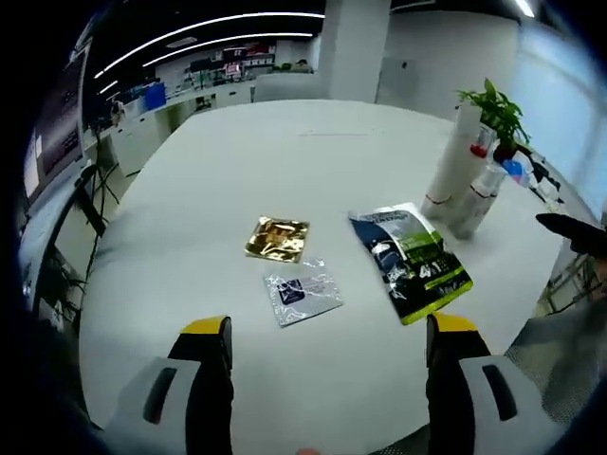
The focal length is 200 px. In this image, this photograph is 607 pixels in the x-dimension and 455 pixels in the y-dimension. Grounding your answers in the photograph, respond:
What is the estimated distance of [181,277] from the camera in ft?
0.592

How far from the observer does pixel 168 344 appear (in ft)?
0.418

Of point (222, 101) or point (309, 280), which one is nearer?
point (309, 280)

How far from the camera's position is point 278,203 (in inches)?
10.88

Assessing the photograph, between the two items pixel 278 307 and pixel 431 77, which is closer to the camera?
pixel 278 307

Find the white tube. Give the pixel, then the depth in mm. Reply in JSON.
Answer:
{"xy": [455, 158], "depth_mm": 204}

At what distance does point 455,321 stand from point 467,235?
241mm

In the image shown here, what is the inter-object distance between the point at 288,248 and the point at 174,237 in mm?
163

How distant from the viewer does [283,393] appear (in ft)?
0.394

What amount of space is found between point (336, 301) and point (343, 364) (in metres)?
0.061

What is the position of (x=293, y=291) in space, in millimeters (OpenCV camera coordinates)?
(-29, 57, 187)

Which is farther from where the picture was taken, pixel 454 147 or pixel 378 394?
pixel 454 147

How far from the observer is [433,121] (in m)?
0.920

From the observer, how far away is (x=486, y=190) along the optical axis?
7.55 inches

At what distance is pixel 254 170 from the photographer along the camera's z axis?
1.104 ft

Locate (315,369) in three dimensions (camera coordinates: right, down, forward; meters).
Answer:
(-0.006, 0.113, 0.138)

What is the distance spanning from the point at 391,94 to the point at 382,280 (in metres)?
3.403

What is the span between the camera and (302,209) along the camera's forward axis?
10.61 inches
